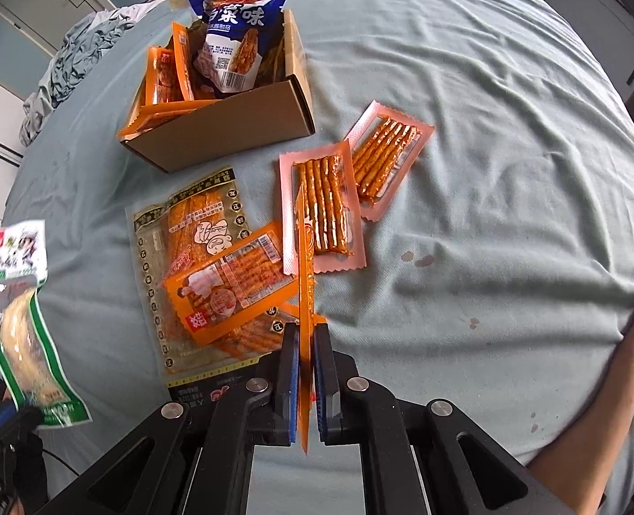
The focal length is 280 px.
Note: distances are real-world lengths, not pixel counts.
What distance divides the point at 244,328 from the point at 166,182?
0.609 feet

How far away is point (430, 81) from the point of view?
0.22 meters

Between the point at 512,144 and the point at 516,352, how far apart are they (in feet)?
0.57

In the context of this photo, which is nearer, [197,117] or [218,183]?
[197,117]

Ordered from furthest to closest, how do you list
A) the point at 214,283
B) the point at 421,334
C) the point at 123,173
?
the point at 123,173
the point at 214,283
the point at 421,334

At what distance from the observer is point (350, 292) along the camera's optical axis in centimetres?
20.7

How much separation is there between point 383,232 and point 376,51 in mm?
213

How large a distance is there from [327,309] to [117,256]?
0.830ft

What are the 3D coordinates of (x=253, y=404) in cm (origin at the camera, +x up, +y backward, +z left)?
(-4.1, -7.1, 1.8)

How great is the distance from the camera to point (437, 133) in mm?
212

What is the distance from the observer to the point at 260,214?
0.24 m

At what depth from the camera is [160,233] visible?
260 millimetres

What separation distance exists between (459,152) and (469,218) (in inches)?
2.32

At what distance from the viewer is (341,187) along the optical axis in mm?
223

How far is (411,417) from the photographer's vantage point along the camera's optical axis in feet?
0.24

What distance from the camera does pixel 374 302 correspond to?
0.659 ft

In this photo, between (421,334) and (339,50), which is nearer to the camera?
(421,334)

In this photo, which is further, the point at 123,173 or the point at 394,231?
the point at 123,173

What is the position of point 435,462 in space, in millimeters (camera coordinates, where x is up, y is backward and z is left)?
(-54, -56, -32)

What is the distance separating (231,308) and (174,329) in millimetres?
68

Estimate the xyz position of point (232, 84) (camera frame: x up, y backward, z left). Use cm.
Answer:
(16.1, -21.9, 7.6)

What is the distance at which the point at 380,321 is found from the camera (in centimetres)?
19.8

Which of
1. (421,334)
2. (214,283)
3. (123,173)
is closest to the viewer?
(421,334)
